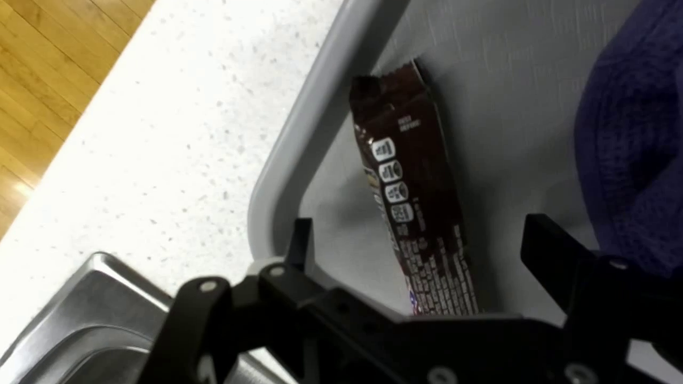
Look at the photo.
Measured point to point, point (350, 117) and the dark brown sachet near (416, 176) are 4.1 centimeters apart.
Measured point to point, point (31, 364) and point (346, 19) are 29.2 centimeters apart.
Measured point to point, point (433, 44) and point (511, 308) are 13.1 centimeters apart.
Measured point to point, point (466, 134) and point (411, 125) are 3.5 centimeters apart.
